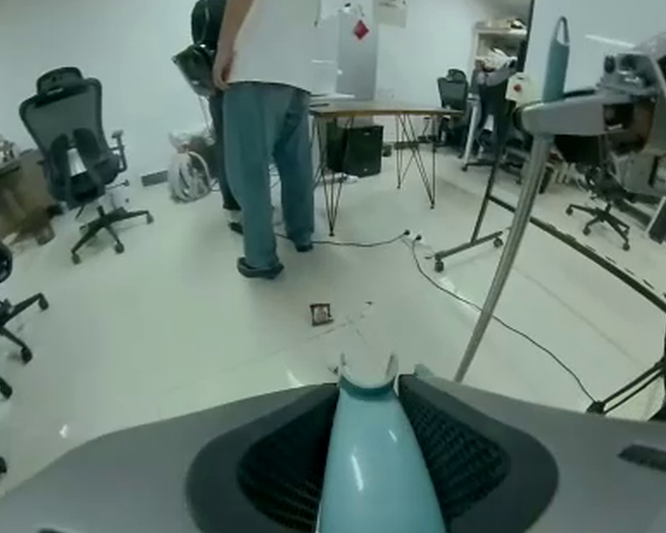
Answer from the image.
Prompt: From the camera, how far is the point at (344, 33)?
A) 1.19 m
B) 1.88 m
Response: B

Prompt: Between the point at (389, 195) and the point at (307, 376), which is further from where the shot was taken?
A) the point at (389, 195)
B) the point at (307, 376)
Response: A

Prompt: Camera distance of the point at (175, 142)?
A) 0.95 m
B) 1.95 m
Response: B

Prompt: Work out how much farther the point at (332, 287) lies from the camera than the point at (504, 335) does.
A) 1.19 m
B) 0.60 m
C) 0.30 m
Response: C

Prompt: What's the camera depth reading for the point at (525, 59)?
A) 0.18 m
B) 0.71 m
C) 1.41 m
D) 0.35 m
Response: B

